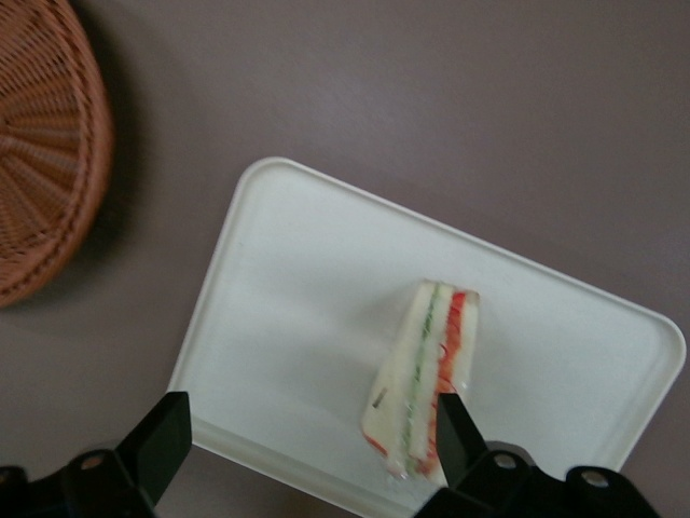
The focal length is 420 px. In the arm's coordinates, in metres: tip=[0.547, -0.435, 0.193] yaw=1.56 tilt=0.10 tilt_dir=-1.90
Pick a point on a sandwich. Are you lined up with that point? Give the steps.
Sandwich: at (423, 372)
Spot straight below the gripper: (353, 297)
Gap right in the image ≈ 0.052 m
Gap up in the image ≈ -0.040 m
Image right, in the arm's axes = (cos(yaw), sin(yaw)) = (cos(1.56), sin(1.56)) = (0.011, 1.000)
Image up, in the arm's axes = (-sin(yaw), cos(yaw)) = (-1.000, 0.011)
Move = gap right × image right + gap up × image up = 0.052 × (0.011, 1.000) + (-0.040) × (-1.000, 0.011) = (0.041, 0.052) m
Goal = tip + move = (0.547, -0.435) + (0.041, 0.052) = (0.588, -0.383) m
Length of the move = √(0.041² + 0.052²) = 0.066 m
Lined up (within 0.02 m)? 0.066 ≥ 0.02, so no
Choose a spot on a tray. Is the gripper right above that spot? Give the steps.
Tray: at (302, 290)
Spot straight below the gripper: (353, 297)
Gap right in the image ≈ -0.043 m
Gap up in the image ≈ 0.005 m
Image right, in the arm's axes = (cos(yaw), sin(yaw)) = (cos(1.56), sin(1.56)) = (0.011, 1.000)
Image up, in the arm's axes = (-sin(yaw), cos(yaw)) = (-1.000, 0.011)
Move = gap right × image right + gap up × image up = -0.043 × (0.011, 1.000) + 0.005 × (-1.000, 0.011) = (-0.005, -0.043) m
Goal = tip + move = (0.547, -0.435) + (-0.005, -0.043) = (0.542, -0.478) m
Length of the move = √((-0.005)² + (-0.043)²) = 0.043 m
Lined up (within 0.02 m)? 0.043 ≥ 0.02, so no
